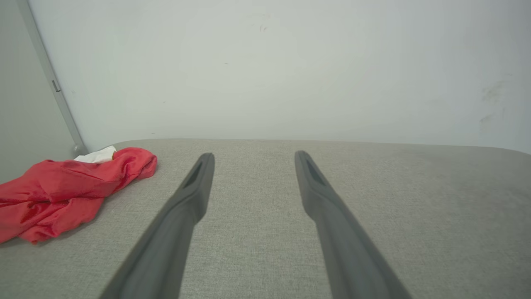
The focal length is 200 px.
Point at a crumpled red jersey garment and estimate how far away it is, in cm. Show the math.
Pixel: (62, 187)
Edge pixels: (60, 161), (88, 222)
Size in the image = sqrt((88 - 60)**2 + (222 - 161)**2) = 67 px
True size ~ 8.5 cm
Depth = focal length * true size / size in the image = 200 * 8.5 / 67 = 25.4 cm
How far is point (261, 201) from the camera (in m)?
0.295
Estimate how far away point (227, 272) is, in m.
0.207
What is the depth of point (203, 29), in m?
0.562
